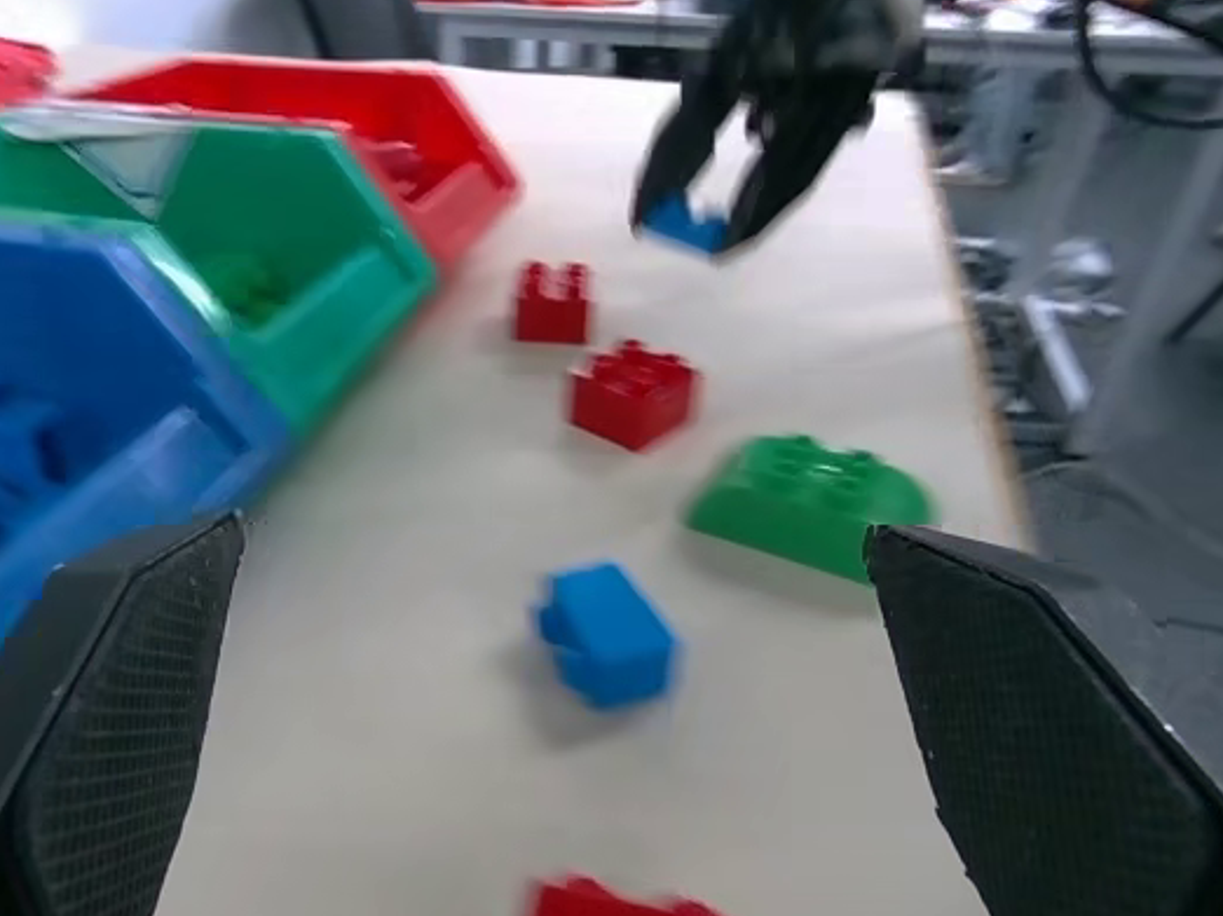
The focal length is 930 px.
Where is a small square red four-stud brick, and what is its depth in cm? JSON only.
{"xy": [551, 305], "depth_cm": 35.2}
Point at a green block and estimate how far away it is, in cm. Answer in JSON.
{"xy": [786, 497], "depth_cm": 24.5}
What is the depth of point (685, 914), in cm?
13.1
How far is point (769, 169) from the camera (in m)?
0.349
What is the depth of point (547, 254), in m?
0.440
